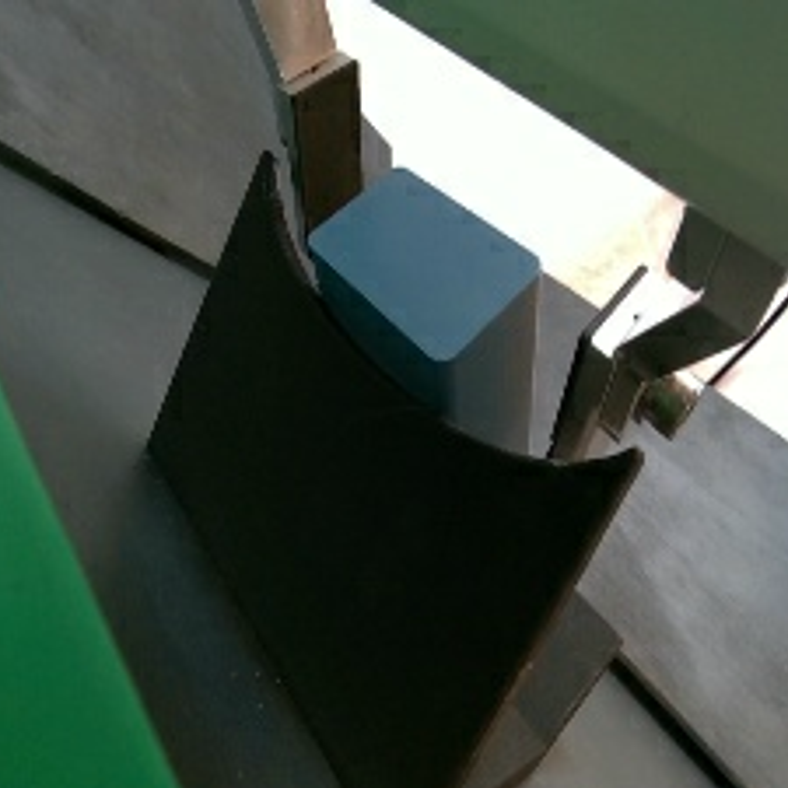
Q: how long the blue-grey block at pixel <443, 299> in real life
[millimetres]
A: Best guess, 56 mm.
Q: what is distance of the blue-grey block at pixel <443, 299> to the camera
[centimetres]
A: Roughly 11.6 cm.
